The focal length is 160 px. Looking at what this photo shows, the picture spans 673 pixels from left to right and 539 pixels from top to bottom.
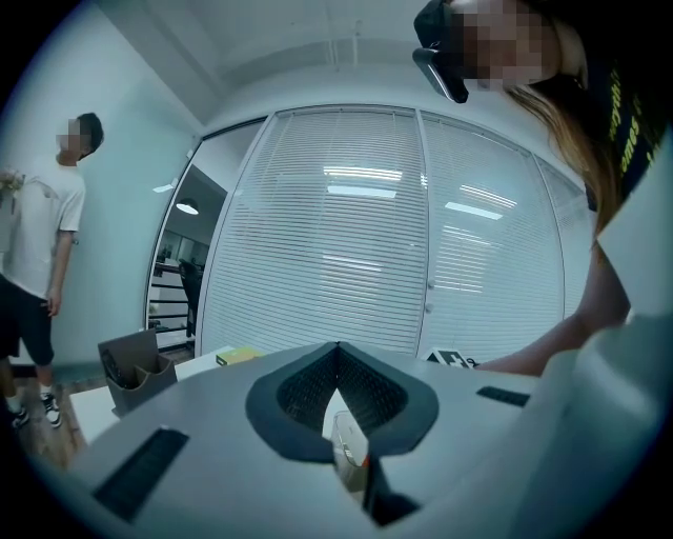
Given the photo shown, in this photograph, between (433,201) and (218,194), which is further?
(218,194)

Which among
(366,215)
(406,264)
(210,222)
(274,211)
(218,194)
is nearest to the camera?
(406,264)

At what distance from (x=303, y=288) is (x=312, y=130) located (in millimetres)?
1045

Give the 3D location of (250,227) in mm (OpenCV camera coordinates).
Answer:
(-462, -213, 777)

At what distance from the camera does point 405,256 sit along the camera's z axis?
65.2 cm

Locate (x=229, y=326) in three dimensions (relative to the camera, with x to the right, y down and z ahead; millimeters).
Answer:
(-549, 304, 696)

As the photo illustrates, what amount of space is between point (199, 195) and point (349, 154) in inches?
106.20

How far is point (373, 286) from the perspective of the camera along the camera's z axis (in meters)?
0.647

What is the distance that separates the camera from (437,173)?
2.293 feet

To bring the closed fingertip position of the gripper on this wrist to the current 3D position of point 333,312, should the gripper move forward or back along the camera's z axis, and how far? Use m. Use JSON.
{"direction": "forward", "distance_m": 0.539}

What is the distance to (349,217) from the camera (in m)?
0.718

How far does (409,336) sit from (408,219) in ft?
1.686

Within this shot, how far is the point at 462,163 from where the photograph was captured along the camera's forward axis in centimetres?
69.4

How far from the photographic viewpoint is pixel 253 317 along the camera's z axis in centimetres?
68.9

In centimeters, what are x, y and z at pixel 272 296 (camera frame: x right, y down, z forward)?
(-29.6, 13.3, 69.5)

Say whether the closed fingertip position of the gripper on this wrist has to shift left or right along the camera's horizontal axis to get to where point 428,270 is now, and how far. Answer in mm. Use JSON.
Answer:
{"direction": "right", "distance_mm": 378}

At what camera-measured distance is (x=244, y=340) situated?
0.675 meters

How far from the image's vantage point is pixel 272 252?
0.735 m

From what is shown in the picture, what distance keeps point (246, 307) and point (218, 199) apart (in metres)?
2.471

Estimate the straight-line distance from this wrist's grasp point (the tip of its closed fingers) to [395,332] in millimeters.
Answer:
582

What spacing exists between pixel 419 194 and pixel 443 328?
24.98 inches

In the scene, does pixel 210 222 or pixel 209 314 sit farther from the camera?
pixel 210 222

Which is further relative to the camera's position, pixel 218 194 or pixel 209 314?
pixel 218 194

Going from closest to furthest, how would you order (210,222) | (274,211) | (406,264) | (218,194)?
1. (406,264)
2. (274,211)
3. (218,194)
4. (210,222)

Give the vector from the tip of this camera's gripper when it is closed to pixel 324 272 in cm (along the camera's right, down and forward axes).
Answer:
(-6.3, -3.4, 57.6)

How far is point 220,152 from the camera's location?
52.23 inches

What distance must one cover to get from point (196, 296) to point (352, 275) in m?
1.649
